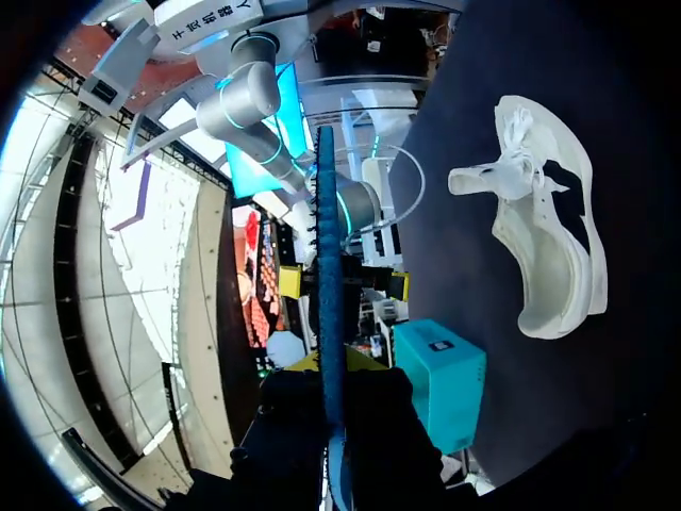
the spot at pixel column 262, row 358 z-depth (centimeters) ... 655.2
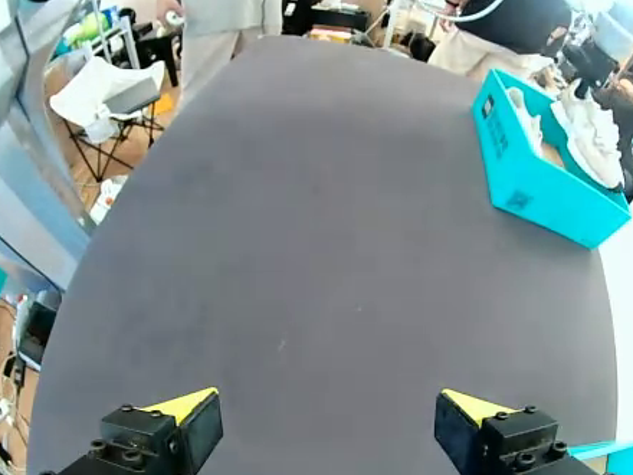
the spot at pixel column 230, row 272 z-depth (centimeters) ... 37.8
